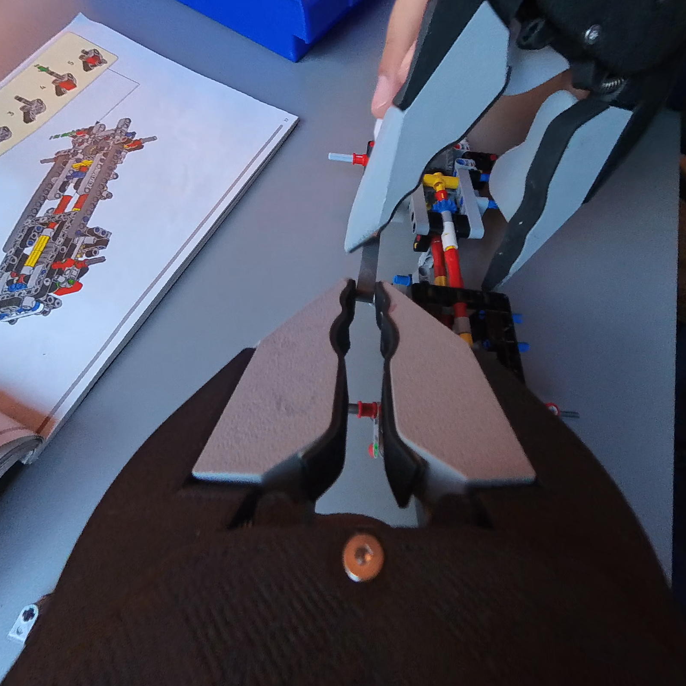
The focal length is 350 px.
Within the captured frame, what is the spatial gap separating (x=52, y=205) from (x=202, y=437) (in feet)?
0.797

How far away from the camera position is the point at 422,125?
0.122m

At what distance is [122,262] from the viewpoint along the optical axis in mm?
219

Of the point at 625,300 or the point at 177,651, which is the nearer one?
the point at 177,651

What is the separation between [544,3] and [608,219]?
0.203 m

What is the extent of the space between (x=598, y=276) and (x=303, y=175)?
225 mm

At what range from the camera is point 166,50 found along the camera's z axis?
0.272 meters

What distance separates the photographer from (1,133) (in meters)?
0.241

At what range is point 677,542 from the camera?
0.209 m

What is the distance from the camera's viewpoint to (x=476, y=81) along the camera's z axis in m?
0.114

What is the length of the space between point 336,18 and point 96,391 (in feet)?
1.057

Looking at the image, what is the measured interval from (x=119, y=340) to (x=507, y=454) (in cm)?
21.1

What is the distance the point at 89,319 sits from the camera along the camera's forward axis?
0.209m

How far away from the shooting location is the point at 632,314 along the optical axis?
0.225 meters

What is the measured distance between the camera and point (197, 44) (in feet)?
0.905

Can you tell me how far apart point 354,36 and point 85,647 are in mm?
395

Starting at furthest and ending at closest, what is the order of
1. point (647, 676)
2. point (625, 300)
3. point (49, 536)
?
point (625, 300), point (49, 536), point (647, 676)

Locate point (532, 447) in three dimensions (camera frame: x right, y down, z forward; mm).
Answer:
(39, 20, 69)

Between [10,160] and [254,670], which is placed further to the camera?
[10,160]

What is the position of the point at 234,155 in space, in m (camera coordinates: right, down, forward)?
(-0.076, -0.136, 0.244)

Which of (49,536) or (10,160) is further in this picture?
(10,160)

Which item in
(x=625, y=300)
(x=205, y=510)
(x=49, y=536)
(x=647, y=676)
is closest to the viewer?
(x=647, y=676)

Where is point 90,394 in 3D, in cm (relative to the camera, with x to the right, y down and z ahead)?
(-13.6, 2.6, 20.3)
